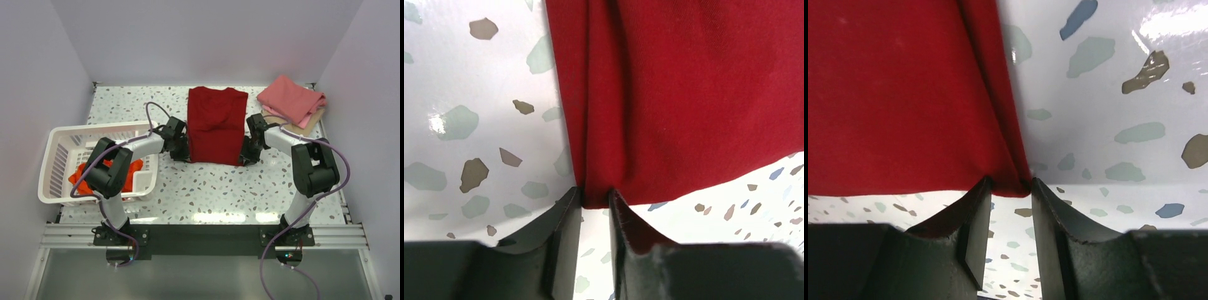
Let me check the distance from the spot at 425,88 to the crimson cloth at pixel 666,94. Answer in inches.

4.5 inches

What's the z-distance of the crimson cloth at pixel 666,94 from the camera (inches)?

5.3 inches

the depth at the spot at 425,88 (inches)?

3.9 inches

Tell me how far into the scene the spot at 716,157 sits, measured from the camera. Answer in inches.

6.4 inches

